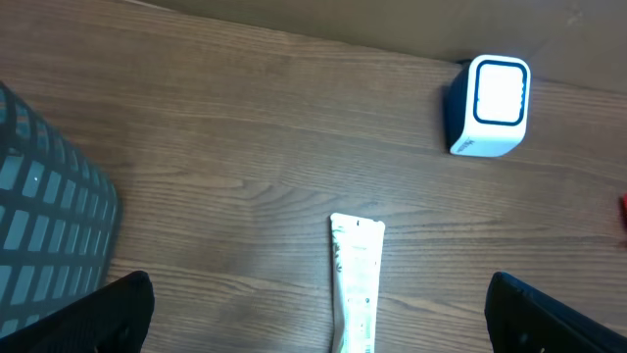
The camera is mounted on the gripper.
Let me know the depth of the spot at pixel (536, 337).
It's about 7.3 cm away.
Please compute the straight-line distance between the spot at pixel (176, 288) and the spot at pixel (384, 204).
28.9 cm or so.
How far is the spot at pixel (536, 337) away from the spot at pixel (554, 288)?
Roughly 47.3 cm.
